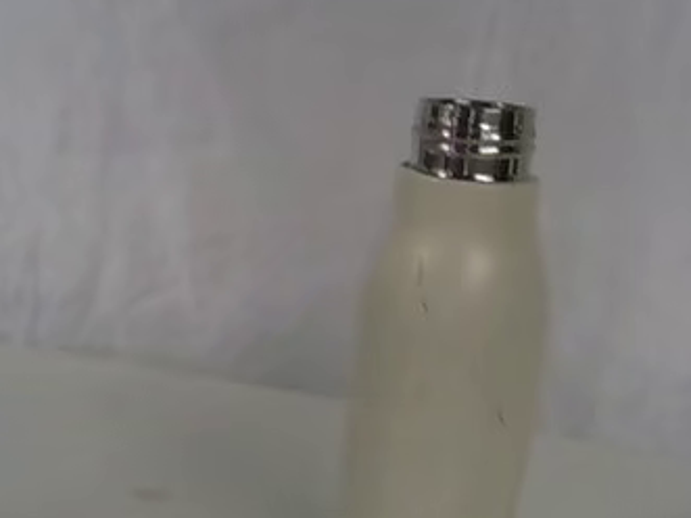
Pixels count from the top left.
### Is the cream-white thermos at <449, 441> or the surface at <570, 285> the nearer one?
The cream-white thermos at <449, 441>, by the look of it.

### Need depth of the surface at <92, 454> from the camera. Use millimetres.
482 mm from the camera.

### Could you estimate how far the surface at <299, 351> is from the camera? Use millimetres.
Roughly 648 mm.

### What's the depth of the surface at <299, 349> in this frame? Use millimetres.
Its depth is about 647 mm.

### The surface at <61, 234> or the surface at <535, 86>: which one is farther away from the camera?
The surface at <61, 234>.

